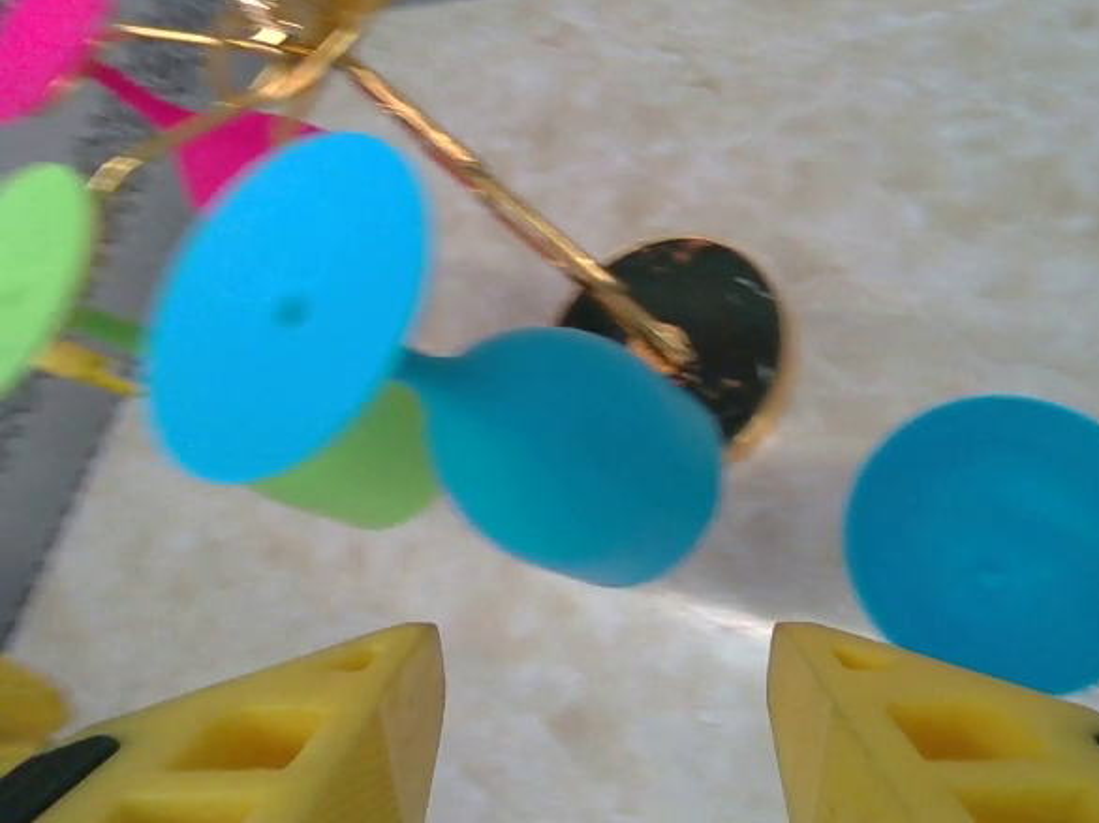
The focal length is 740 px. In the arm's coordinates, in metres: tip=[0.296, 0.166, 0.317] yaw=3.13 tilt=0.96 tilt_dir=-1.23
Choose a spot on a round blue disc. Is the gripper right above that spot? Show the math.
Round blue disc: at (1015, 542)
Where the gripper would land: (895, 694)
Gap right in the picture ≈ 0.057 m
Gap up in the picture ≈ 0.040 m
Picture right, in the arm's axes = (cos(yaw), sin(yaw)) = (cos(3.13), sin(3.13)) = (-1.000, 0.012)
Picture up, in the arm's axes = (-sin(yaw), cos(yaw)) = (-0.012, -1.000)
Move = gap right × picture right + gap up × picture up = 0.057 × (-1.000, 0.012) + 0.040 × (-0.012, -1.000) = (-0.057, -0.039) m
New position = tip + move = (0.296, 0.166) + (-0.057, -0.039) = (0.239, 0.127) m
Distance to move = √((-0.057)² + (-0.039)²) = 0.069 m
Lined up (within 0.02 m)? 0.069 ≥ 0.02, so no
